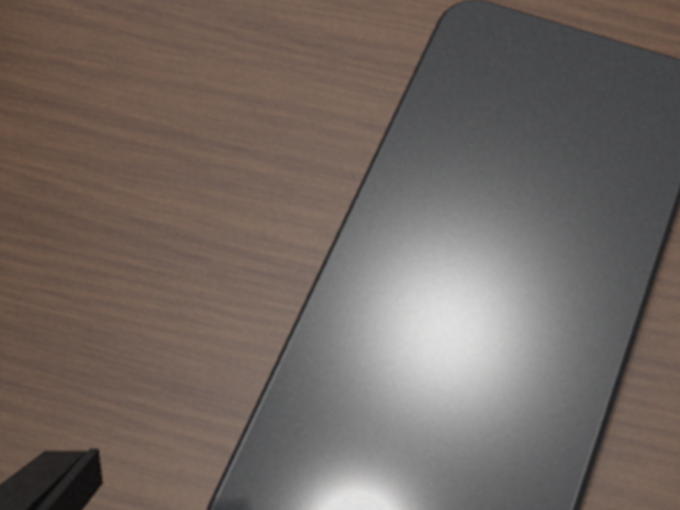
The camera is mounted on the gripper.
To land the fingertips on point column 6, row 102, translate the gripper 11.9 centimeters to the left, 4.5 centimeters up and 11.7 centimeters forward.
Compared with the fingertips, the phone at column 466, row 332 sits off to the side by 0.5 centimeters to the right.
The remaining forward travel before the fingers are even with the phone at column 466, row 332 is 6.6 centimeters.
